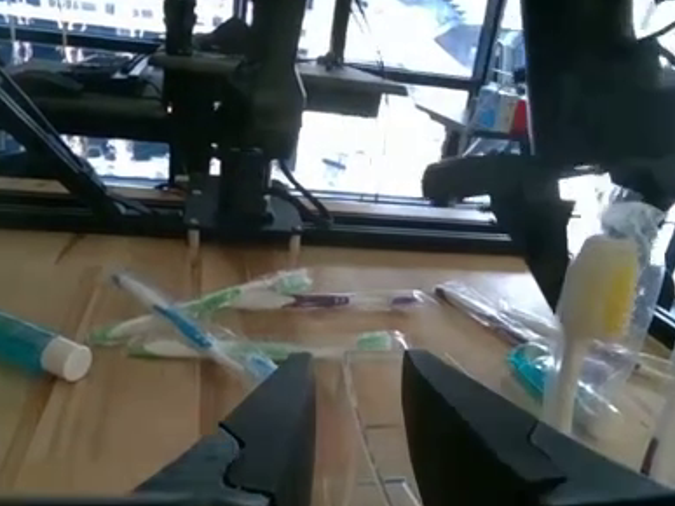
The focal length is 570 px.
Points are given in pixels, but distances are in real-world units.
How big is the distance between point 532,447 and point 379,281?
494 millimetres

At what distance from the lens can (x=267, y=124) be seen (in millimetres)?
563

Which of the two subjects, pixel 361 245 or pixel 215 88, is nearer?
pixel 361 245

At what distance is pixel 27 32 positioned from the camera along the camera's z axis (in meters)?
3.157

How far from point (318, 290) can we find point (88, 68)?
2.527 feet

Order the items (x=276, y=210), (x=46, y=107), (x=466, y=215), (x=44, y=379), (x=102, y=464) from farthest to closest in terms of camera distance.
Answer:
(x=46, y=107) → (x=466, y=215) → (x=276, y=210) → (x=44, y=379) → (x=102, y=464)

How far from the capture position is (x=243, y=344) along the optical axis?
1.310 feet

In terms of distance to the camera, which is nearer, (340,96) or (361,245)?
(361,245)

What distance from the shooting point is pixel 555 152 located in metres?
0.307

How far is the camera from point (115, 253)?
539 mm

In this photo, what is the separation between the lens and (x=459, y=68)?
3.621m

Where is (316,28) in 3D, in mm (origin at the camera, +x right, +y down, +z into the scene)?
(-53, -554, 1414)

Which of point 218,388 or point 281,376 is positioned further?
point 218,388

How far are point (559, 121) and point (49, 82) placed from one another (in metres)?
0.917

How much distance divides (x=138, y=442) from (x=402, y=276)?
337 mm

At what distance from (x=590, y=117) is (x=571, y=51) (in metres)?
0.035

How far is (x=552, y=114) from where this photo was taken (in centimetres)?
30.5

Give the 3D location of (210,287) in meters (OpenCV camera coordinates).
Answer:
(-0.114, 0.030, 0.497)

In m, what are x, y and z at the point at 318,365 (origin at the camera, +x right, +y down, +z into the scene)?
(-0.014, 0.081, 0.401)

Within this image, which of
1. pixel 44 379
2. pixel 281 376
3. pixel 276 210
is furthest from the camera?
pixel 276 210

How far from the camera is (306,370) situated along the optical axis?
0.304ft

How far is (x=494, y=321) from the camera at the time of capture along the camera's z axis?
503mm

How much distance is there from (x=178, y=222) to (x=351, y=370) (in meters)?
0.288
